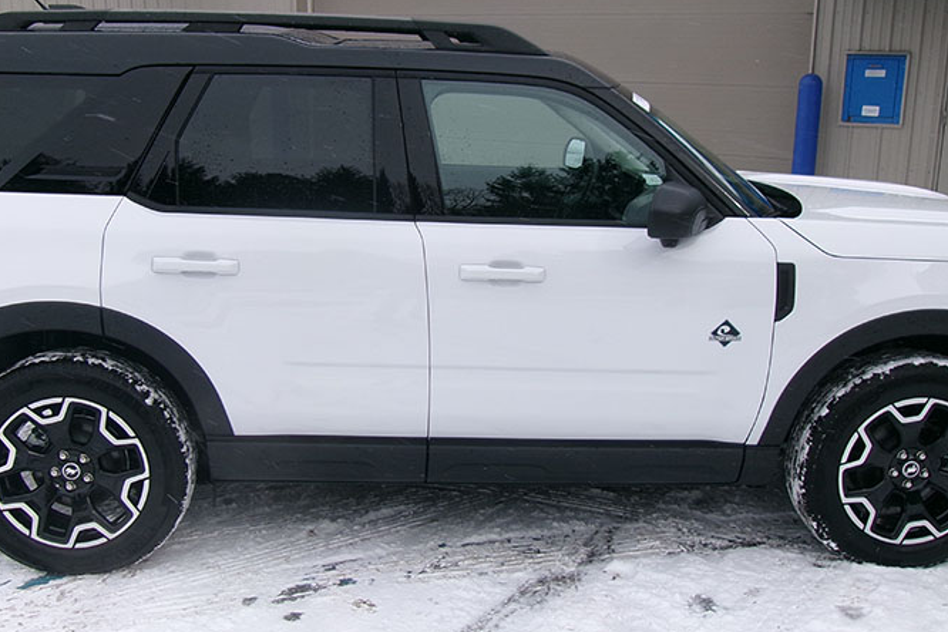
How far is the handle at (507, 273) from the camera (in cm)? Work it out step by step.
Edge pixels: (459, 273), (545, 275)
True size ≈ 26.2 cm
Apparent size = sqrt((545 - 459)^2 + (275 - 273)^2) = 86 px
Focal length ≈ 1110 px
Depth = focal length * true size / apparent size = 1110 * 26.2 / 86 = 338.2 cm
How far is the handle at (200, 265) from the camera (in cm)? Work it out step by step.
Edge pixels: (151, 266), (239, 267)
True size ≈ 26.3 cm
Apparent size = sqrt((239 - 151)^2 + (267 - 266)^2) = 88 px
Depth = focal length * true size / apparent size = 1110 * 26.3 / 88 = 331.7 cm
